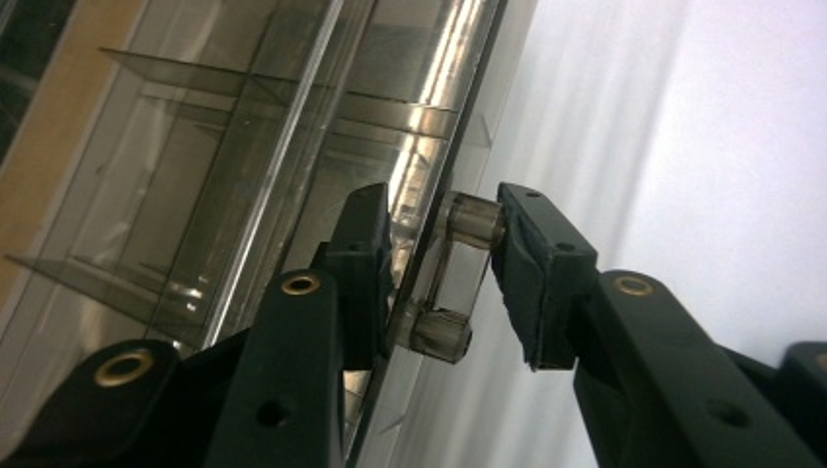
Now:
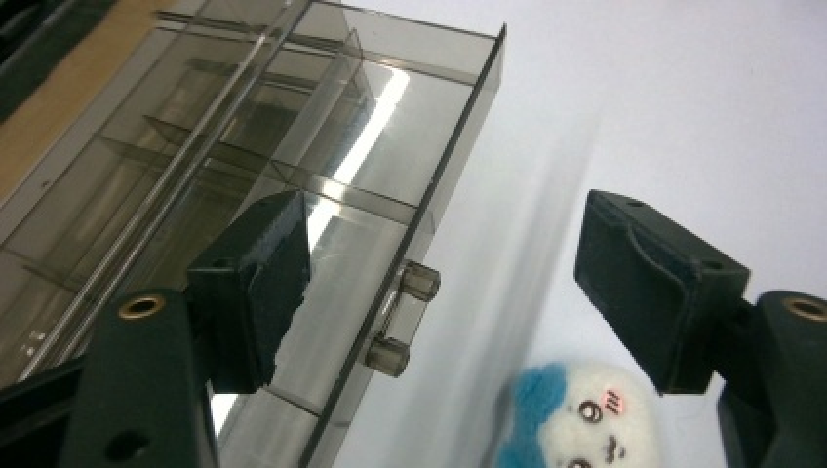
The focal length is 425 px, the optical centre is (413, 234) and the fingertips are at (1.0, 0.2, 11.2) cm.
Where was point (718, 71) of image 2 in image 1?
out of view
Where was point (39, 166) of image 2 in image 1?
[88, 149]
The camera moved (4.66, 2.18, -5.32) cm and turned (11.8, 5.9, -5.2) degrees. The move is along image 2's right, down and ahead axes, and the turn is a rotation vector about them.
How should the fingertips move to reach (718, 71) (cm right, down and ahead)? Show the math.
Match in image 1: out of view, so can't triangulate
Depth by eye ≈ 25.2 cm
Right of the camera ≈ 18.3 cm
Down from the camera ≈ -9.8 cm
Offset = (right, down, depth) − fingertips = (18.3, -9.8, 25.2) − (1.0, 0.2, 11.2) = (17.3, -10.0, 14.0) cm
Between the fingers? no
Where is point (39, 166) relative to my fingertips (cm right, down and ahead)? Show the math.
Match in image 1: (88, 149)
Lens distortion: small
Corrected for the turn = (88, 149) rotated by (-11.8, -5.9, 5.2) degrees = (29, 201)
Disparity in y = 201 − 166 = 35 px
Pixels from centre = 201 − 234 = -33 px
Depth = (focal length × move down − pixels from centre × move ahead) ÷ disparity = (425 × 2.18 − (-33) × (-5.32)) ÷ 35 = (926.5 − 175.56) ÷ 35 = 750.94 ÷ 35 = 21.5 cm
Right of the camera ≈ -19.1 cm
Down from the camera ≈ -3.5 cm
Offset = (right, down, depth) − fingertips = (-19.1, -3.5, 21.5) − (1.0, 0.2, 11.2) = (-20.1, -3.7, 10.3) cm
Between the fingers? no
